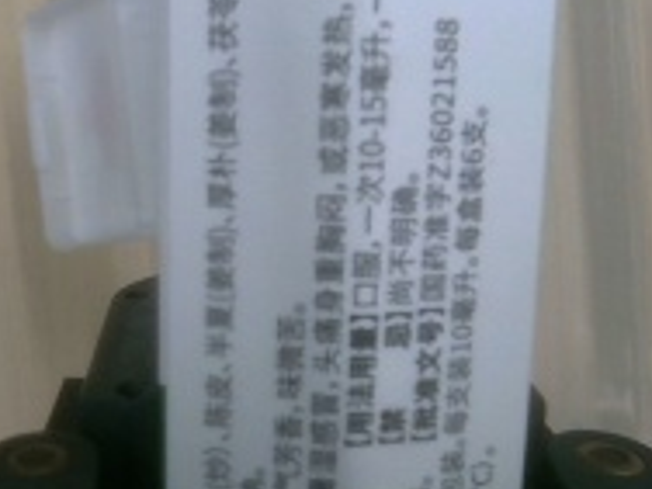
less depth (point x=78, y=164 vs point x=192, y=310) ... Point x=192, y=310
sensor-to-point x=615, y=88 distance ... 12 inches
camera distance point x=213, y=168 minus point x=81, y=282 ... -8 inches
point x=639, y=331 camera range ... 13 inches
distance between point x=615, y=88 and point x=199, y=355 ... 11 inches
